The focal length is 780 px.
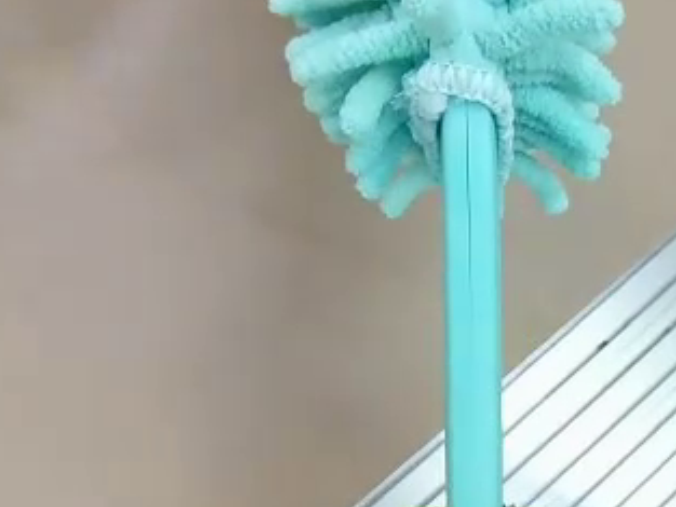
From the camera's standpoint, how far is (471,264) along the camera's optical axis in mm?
130

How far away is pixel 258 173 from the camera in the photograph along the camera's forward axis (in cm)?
45.7

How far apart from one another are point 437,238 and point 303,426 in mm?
137

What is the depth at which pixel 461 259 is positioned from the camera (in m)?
0.130

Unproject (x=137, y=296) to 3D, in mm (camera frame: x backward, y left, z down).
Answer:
(-449, 118, 23)

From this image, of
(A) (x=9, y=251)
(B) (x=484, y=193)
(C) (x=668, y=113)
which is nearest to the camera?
(B) (x=484, y=193)

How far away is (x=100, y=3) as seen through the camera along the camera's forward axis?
45.2cm

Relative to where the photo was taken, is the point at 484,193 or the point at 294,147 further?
the point at 294,147

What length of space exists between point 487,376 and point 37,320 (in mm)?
377

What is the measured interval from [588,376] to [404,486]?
7.04 inches

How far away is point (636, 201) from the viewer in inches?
18.81

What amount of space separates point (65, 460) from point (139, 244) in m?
0.135

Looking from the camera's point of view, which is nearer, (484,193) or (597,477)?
(484,193)

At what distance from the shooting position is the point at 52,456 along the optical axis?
0.441 m

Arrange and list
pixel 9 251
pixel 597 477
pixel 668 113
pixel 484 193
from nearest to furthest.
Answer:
pixel 484 193 → pixel 9 251 → pixel 668 113 → pixel 597 477

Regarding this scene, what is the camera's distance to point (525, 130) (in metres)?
0.149

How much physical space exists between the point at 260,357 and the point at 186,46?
0.621ft

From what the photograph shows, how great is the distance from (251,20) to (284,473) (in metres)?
0.271

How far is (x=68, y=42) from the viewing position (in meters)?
0.449

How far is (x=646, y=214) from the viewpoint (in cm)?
47.9

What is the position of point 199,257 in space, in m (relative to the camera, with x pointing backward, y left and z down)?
(-0.453, 0.081, 0.002)

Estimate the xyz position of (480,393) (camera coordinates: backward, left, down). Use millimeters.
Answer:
(-125, -23, 23)

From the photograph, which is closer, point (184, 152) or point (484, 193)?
point (484, 193)
